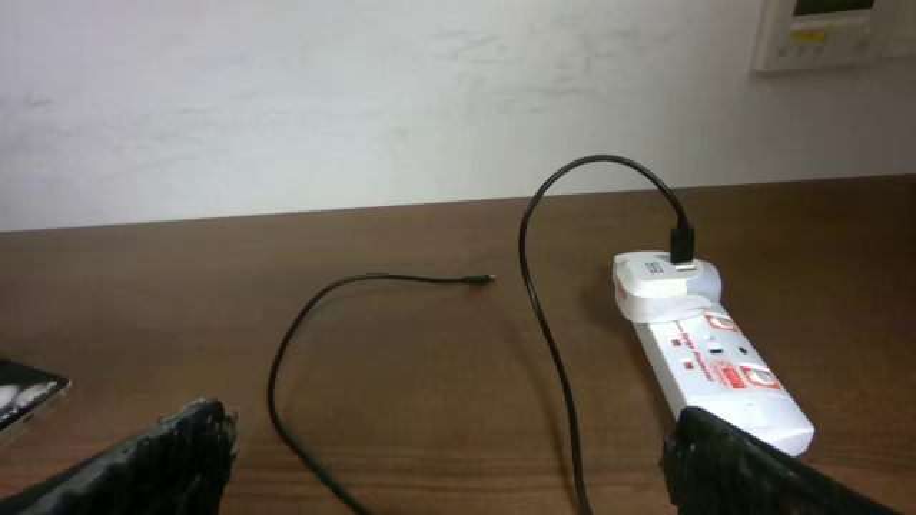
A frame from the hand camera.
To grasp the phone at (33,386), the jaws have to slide left.
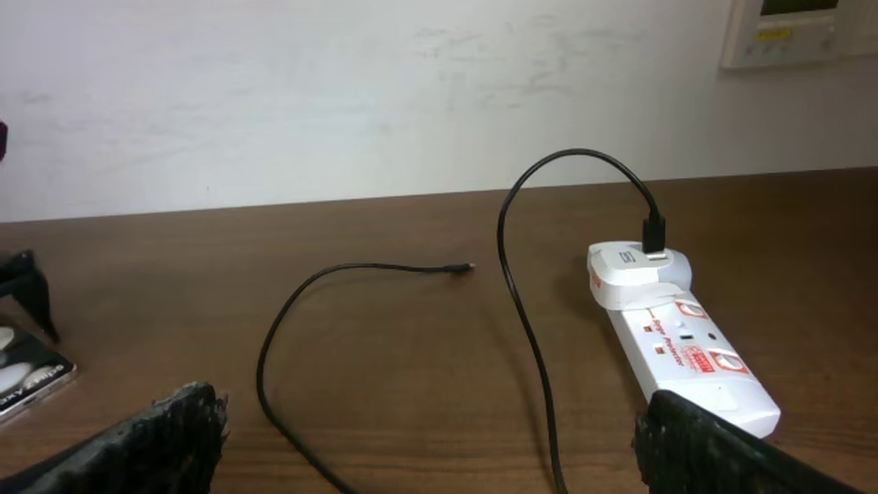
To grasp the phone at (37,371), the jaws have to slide left.
